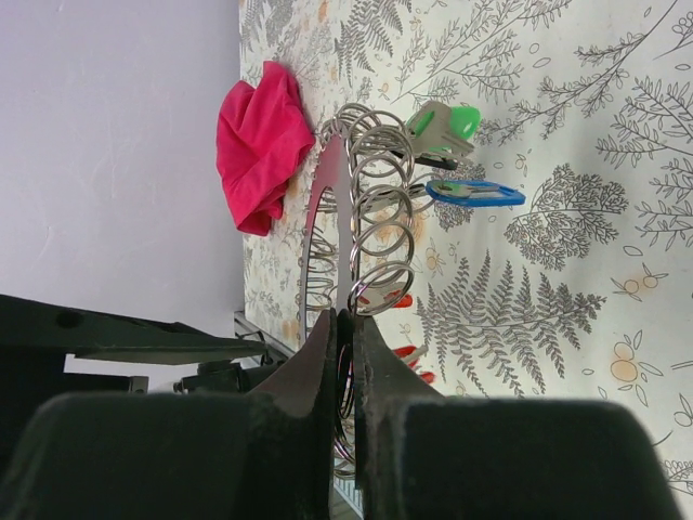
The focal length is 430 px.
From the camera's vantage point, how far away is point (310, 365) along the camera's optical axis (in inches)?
3.66

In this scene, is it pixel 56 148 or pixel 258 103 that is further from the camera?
pixel 56 148

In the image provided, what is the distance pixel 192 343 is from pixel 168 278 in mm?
684

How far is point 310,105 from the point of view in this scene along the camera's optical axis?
51.8 cm

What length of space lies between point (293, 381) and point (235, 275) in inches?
32.18

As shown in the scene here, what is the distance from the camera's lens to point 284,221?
61.2cm

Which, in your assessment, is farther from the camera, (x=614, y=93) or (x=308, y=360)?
(x=614, y=93)

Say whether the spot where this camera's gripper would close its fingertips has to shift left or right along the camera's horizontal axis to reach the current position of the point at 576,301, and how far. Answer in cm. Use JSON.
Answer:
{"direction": "right", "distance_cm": 12.6}

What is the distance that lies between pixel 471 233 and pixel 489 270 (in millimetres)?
30

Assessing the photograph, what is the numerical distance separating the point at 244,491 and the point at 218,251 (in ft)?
2.812

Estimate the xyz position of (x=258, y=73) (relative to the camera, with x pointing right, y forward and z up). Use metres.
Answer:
(-0.149, 0.682, 0.310)

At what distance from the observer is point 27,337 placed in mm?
166

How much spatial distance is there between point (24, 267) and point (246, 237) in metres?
0.362

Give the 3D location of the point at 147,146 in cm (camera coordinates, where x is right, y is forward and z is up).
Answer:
(-36.8, 76.5, 21.5)

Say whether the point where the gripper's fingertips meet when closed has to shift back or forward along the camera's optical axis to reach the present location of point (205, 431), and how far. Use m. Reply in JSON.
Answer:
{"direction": "back", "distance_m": 0.117}

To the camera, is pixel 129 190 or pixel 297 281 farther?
pixel 129 190

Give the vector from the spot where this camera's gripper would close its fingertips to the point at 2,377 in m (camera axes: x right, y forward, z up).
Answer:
(-0.140, 0.020, -0.027)

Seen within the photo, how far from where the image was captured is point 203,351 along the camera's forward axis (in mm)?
181

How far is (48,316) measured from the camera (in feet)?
0.566

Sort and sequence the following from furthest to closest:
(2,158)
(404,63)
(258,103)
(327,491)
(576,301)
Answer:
(2,158) > (258,103) > (404,63) > (576,301) > (327,491)

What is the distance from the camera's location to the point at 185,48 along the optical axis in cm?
78.1

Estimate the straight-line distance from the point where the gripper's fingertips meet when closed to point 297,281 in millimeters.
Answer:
444

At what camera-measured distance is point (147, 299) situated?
2.597 feet

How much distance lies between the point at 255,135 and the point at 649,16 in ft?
1.529

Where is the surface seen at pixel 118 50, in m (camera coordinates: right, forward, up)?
(-0.403, 0.728, 0.373)

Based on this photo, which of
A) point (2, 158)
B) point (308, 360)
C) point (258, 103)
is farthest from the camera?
point (2, 158)

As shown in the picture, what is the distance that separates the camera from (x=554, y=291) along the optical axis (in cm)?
24.6
